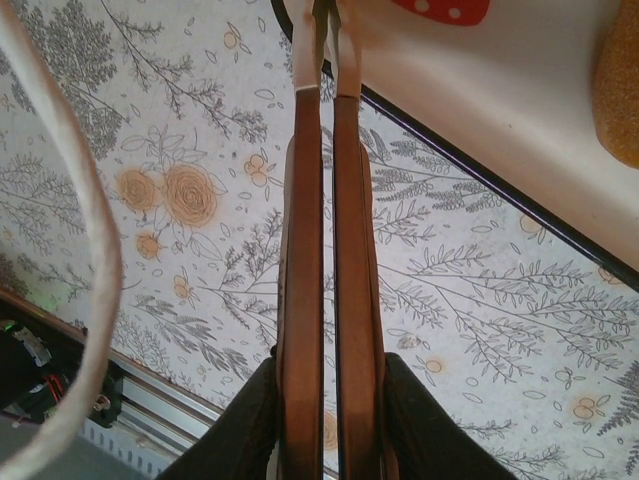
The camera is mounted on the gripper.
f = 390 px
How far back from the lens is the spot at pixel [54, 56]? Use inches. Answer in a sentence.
From the lens, the spot at pixel [54, 56] is about 9.4 in away.
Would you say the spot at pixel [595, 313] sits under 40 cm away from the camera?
yes
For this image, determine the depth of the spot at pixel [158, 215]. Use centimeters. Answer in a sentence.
The distance between the lens and the spot at pixel [158, 215] is 25.4 cm.
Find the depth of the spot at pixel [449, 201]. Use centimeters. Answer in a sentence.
The z-distance from the camera to the spot at pixel [449, 201] is 18.9 cm.
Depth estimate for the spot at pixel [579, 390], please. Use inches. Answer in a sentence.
Measured from the camera, the spot at pixel [579, 390] is 7.9 in away.
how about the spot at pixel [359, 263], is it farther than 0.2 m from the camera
no
